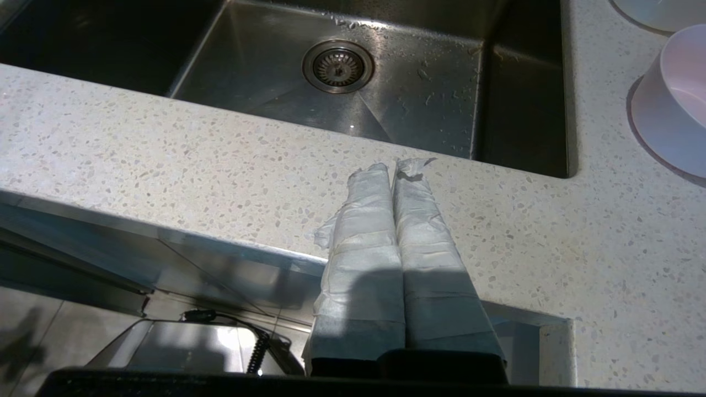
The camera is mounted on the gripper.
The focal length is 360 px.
### How far is the counter @ (x=166, y=160) located from point (x=552, y=343)? (Unit: metres) Roughly is fine. Answer in JSON.
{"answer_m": 0.27}

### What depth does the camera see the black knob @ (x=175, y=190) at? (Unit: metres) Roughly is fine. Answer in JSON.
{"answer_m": null}

### Does the pale pink bowl @ (x=670, y=105) or point (x=19, y=60) sit farther from the camera? Answer in JSON.
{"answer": "point (x=19, y=60)"}

### So how far away from us is point (x=268, y=266) in this picture? (Unit: metres) Roughly is fine. Answer in JSON.
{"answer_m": 0.26}

